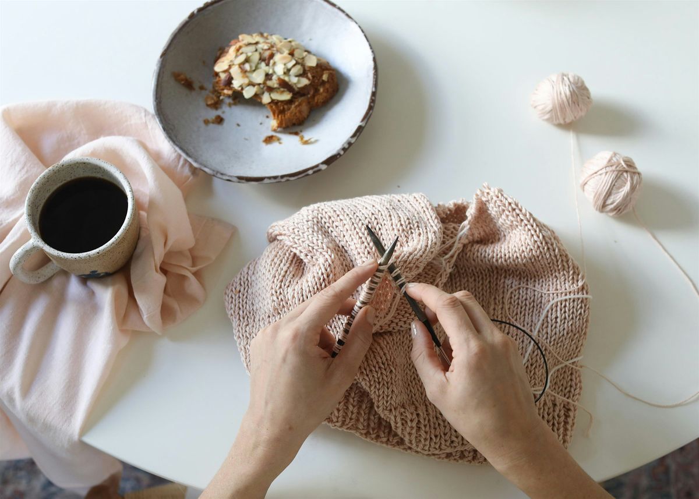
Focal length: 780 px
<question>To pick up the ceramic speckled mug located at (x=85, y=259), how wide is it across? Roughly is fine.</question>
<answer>Roughly 9 centimeters.</answer>
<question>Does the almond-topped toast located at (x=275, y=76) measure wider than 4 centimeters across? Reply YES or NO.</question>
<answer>YES.</answer>
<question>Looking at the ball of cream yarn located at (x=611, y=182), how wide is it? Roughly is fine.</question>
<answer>Roughly 5 centimeters.</answer>
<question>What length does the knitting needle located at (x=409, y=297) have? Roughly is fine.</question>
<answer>Roughly 12 centimeters.</answer>
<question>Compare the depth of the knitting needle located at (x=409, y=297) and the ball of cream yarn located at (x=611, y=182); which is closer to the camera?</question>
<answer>The knitting needle.</answer>
